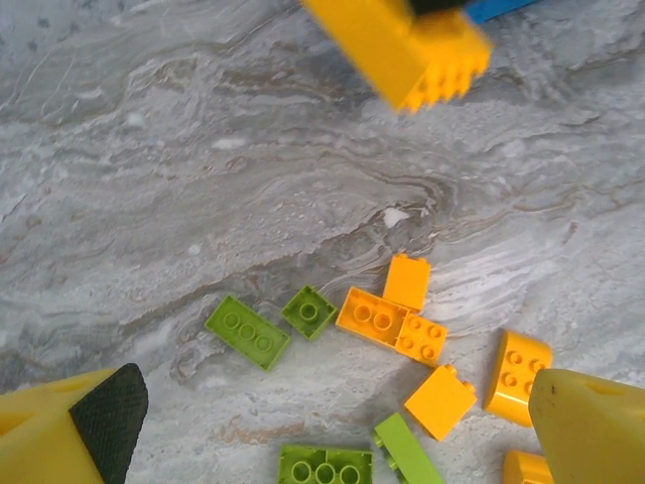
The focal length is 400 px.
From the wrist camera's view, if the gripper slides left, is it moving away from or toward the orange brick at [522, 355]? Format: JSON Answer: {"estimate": "away from"}
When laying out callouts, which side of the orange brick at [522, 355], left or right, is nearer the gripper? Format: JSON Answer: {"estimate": "left"}
